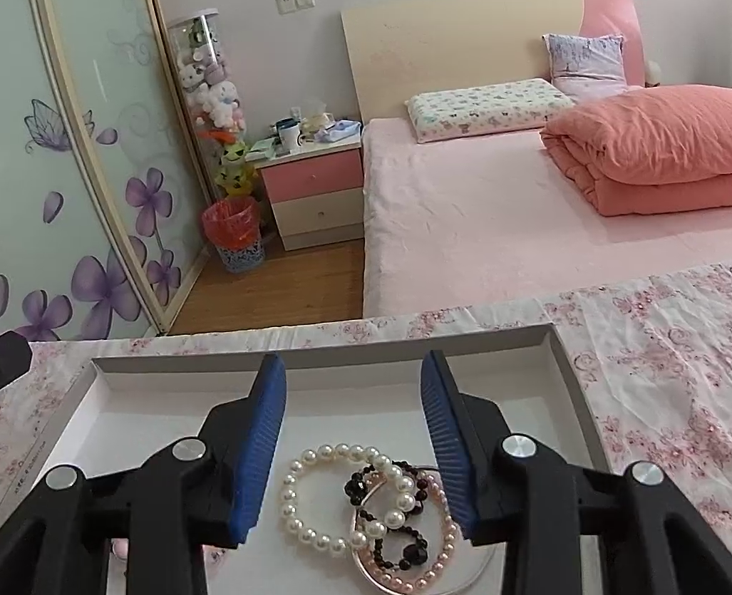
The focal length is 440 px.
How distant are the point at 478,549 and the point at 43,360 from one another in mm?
422

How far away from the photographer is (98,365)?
0.291 metres

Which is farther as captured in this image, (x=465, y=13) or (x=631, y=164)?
(x=465, y=13)

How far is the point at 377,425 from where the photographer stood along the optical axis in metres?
0.249

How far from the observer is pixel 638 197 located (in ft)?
2.930

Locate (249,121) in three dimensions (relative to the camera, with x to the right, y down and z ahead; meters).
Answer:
(-0.585, -0.871, 2.019)

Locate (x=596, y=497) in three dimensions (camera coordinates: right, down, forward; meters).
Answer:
(0.041, 0.037, 0.066)

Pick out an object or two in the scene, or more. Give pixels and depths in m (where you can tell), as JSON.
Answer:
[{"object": "pink pearl bracelet", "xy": [444, 554]}, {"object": "black bead bracelet", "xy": [398, 546]}, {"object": "tray", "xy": [565, 375], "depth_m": 0.219}, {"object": "white pearl bracelet", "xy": [305, 504]}]

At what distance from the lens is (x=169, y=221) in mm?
1806

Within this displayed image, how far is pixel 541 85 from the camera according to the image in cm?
164.8

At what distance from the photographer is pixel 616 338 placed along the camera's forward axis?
263 mm

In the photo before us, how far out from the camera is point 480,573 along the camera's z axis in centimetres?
16.4

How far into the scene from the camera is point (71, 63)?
1115mm

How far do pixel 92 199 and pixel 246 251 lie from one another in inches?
29.68

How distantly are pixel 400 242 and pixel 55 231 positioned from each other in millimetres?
1053

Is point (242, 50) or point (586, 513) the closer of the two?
point (586, 513)

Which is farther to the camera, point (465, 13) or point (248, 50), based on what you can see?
point (248, 50)

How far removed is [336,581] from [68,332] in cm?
131.7
